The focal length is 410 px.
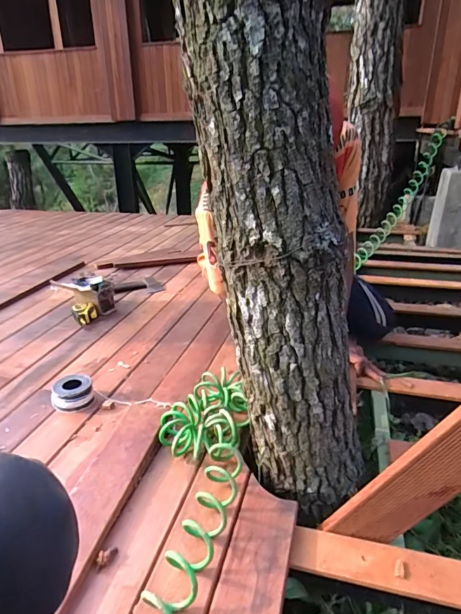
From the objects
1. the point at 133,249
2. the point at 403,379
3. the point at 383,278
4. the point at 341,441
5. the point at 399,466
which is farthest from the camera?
the point at 133,249

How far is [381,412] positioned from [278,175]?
639mm

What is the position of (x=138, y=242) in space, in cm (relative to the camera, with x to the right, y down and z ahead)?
(-50.9, -36.1, 230.3)

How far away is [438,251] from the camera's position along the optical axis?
203.0cm

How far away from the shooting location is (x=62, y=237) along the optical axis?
2.417 meters

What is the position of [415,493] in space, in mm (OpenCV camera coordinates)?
(255, 257, 571)

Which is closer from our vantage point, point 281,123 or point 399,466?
point 281,123

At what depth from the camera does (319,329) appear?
0.611m

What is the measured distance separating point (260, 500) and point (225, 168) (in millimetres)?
525

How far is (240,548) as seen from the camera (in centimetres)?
60.9

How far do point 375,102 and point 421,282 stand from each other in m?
1.244

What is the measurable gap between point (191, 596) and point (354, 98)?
2566 millimetres

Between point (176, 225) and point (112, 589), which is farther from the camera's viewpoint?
point (176, 225)

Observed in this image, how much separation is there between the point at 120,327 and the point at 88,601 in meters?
0.849

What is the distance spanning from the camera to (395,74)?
233.4 cm

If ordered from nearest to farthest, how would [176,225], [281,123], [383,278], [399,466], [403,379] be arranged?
[281,123] < [399,466] < [403,379] < [383,278] < [176,225]

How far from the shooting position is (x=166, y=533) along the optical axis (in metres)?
0.630

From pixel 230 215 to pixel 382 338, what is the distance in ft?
2.682

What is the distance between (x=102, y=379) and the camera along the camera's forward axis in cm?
104.3

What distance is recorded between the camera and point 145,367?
1090 millimetres

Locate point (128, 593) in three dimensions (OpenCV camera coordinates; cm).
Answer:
(-13.5, 38.3, 55.3)

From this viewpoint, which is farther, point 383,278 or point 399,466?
point 383,278

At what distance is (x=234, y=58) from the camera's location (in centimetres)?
48.3
